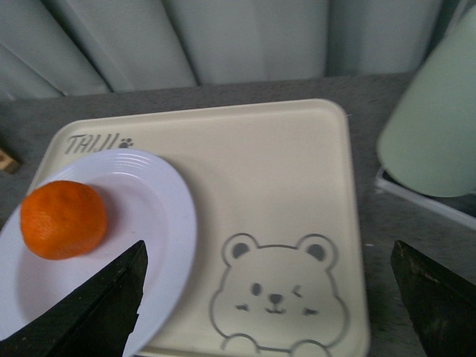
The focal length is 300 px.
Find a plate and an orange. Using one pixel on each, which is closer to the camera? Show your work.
Plate: pixel (146, 196), depth ~ 32.9 cm
Orange: pixel (63, 213), depth ~ 25.9 cm
Depths: 25.9 < 32.9
Closer: orange
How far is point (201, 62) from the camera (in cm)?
38.2
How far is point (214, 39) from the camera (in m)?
0.343
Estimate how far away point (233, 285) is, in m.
0.264
